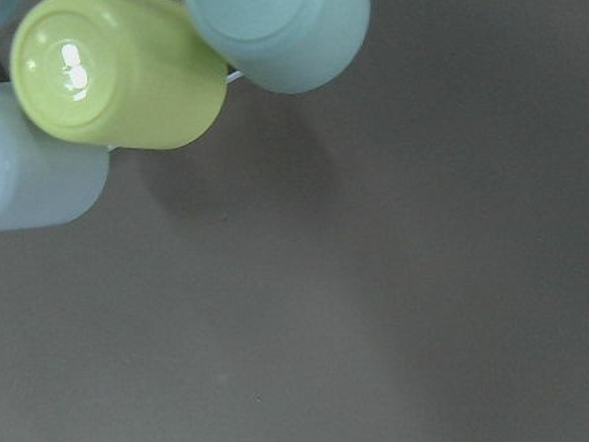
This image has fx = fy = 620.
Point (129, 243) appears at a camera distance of 418 millimeters.
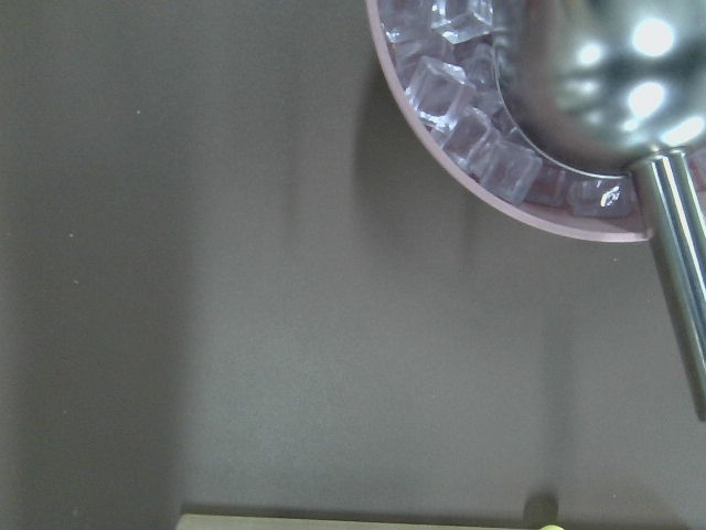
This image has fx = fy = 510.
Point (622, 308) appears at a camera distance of 306 millimeters.
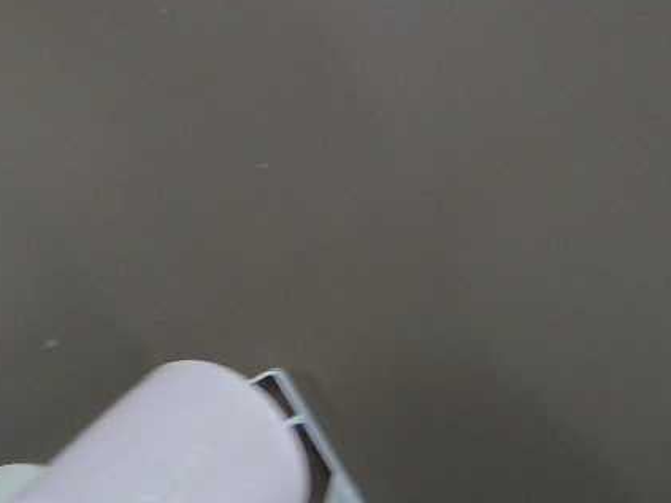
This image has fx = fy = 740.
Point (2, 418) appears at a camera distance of 403 millimeters.
